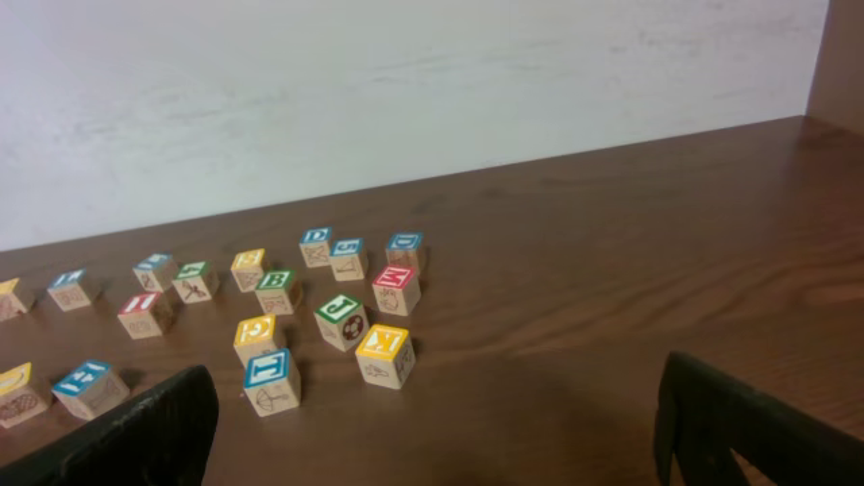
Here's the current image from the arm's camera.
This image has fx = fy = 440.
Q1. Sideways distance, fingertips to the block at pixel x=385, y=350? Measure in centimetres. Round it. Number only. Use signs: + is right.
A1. -3

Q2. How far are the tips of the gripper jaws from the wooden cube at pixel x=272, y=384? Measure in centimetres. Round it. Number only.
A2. 23

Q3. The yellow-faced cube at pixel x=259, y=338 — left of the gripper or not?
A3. Yes

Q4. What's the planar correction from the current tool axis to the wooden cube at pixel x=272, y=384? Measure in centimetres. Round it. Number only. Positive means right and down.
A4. -11, 14

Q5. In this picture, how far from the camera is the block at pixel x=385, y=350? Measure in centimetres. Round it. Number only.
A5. 30

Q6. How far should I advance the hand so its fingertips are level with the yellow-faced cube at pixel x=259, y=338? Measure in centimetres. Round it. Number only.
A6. 20

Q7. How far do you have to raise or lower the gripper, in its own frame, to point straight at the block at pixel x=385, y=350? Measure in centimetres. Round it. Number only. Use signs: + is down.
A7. 12

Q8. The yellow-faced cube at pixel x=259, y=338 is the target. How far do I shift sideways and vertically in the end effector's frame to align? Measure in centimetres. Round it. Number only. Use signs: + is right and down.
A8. -13, 13

